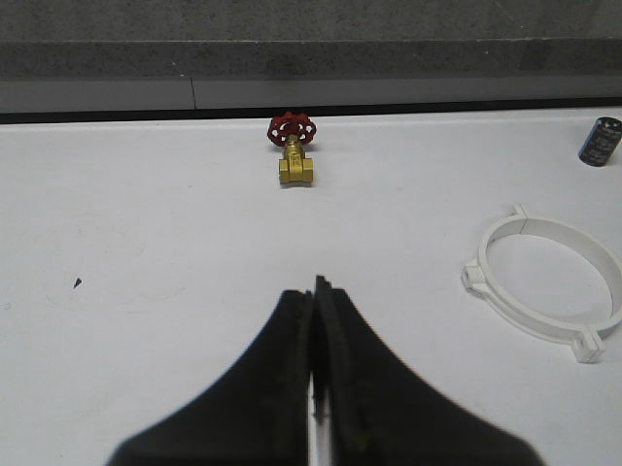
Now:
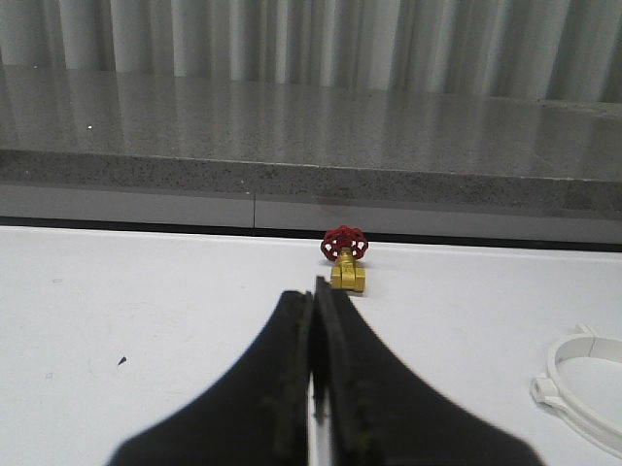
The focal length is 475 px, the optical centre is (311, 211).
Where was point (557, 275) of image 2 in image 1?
[503, 143]
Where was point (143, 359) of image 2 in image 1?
[98, 279]
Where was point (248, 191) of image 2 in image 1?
[182, 74]
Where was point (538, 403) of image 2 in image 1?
[467, 288]
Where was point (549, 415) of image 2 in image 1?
[475, 297]
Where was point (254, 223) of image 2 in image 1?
[195, 104]
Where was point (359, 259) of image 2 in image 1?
[306, 143]
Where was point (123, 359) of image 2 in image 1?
[78, 281]
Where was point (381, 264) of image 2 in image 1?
[329, 145]
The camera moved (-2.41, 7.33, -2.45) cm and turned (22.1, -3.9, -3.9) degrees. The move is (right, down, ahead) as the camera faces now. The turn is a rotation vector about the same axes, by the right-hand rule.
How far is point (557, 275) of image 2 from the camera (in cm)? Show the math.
In image 1: (503, 143)
Lens distortion: small
With the camera's turn undone = (503, 143) rotated by (-22.1, 3.9, 3.9) degrees = (546, 345)
Shift in y = 345 - 275 = 70 px
Pixels from centre = 345 - 211 = 134 px
Depth = (focal length × move down - pixels from centre × move ahead) / shift = (475 × 7.33 - 134 × (-2.45)) / 70 = (3481.75 - (-328.3)) / 70 = 3810.05 / 70 = 54.4 cm
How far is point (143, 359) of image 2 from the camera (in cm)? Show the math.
In image 1: (98, 279)
Lens distortion: small
With the camera's turn undone = (98, 279) rotated by (-22.1, 3.9, 3.9) degrees = (99, 466)
Shift in y = 466 - 359 = 107 px
Pixels from centre = 466 - 211 = 255 px
Depth = (focal length × move down - pixels from centre × move ahead) / shift = (475 × 7.33 - 255 × (-2.45)) / 107 = (3481.75 - (-624.75)) / 107 = 4106.5 / 107 = 38.4 cm
